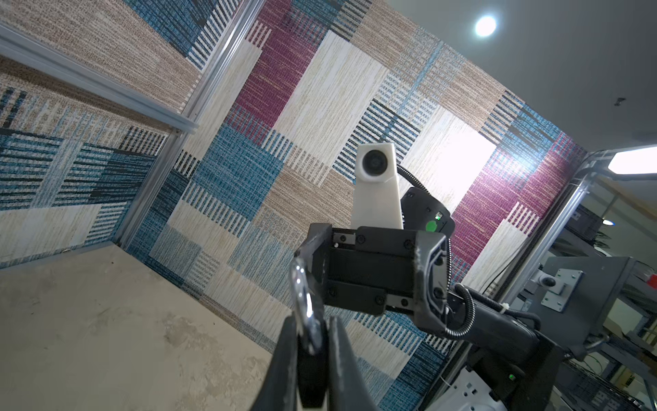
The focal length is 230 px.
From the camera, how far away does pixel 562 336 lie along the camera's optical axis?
0.553 metres

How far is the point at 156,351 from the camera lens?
18.10 inches

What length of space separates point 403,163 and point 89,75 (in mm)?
673

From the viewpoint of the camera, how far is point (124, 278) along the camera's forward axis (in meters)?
0.561

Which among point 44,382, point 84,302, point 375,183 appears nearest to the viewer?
point 375,183

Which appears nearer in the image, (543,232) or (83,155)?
(83,155)

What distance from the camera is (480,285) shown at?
2.221ft

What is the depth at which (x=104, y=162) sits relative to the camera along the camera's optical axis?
0.524 meters

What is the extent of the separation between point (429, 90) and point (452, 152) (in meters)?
0.173

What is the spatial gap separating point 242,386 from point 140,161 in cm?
57.9

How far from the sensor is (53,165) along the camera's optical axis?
1.421ft

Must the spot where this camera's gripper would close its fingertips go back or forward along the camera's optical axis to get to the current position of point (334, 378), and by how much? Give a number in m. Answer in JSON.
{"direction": "back", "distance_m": 0.033}

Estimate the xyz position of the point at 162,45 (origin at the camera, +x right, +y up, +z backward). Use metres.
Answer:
(-0.322, 0.301, -0.485)

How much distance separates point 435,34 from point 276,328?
0.908m

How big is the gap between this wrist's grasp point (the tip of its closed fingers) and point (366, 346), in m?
0.718

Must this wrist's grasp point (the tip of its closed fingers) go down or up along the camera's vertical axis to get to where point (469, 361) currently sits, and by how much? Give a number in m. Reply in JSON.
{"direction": "down", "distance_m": 0.195}

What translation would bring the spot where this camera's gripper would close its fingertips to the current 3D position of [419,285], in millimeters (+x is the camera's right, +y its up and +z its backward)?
(61, 3, -40)

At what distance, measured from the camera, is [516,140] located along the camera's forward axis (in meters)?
0.649

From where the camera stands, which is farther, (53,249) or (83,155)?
(53,249)

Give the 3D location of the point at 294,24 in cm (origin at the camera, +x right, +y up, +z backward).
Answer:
(-5.7, 45.6, -64.8)

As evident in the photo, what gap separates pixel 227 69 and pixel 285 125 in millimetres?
225

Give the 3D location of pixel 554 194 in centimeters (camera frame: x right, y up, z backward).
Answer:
(68.9, 1.2, -66.2)

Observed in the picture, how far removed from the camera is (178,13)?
1.564ft

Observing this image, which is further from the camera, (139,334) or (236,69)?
(236,69)

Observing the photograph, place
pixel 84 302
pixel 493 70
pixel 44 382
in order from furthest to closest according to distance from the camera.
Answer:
pixel 493 70 > pixel 84 302 > pixel 44 382

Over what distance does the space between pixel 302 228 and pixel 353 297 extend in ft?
1.585

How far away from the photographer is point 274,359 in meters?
0.069
